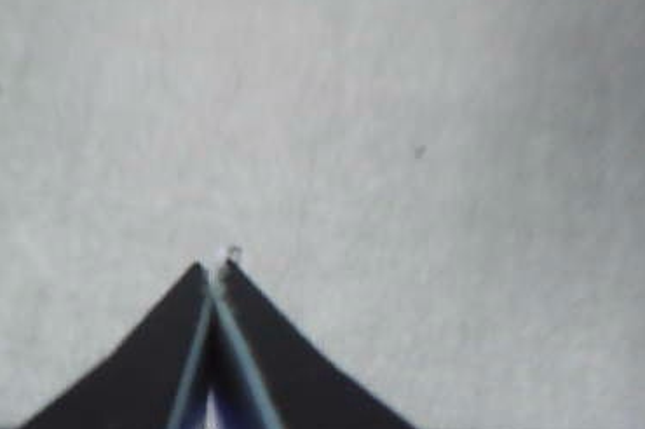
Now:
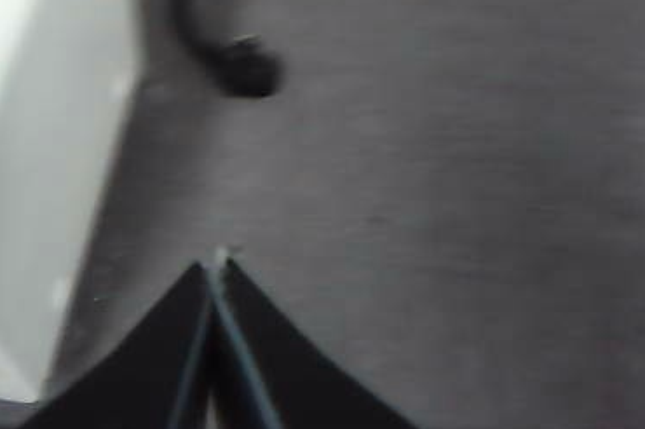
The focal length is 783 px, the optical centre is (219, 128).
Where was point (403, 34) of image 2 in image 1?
out of view
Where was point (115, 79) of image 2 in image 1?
out of view
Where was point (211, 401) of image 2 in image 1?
on the gripper
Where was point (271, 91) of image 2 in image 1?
out of view
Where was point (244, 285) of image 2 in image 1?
on the gripper
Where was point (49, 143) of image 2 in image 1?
out of view
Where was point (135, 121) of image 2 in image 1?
out of view
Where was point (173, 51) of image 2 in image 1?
out of view
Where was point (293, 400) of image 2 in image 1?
on the gripper
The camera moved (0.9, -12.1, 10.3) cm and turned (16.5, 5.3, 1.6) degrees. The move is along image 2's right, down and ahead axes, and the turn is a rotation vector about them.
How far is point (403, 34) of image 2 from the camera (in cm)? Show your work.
Match in image 1: out of view, so can't triangulate
Depth ≈ 52.2 cm
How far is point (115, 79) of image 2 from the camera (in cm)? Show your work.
Match in image 1: out of view, so can't triangulate
Depth ≈ 41.1 cm
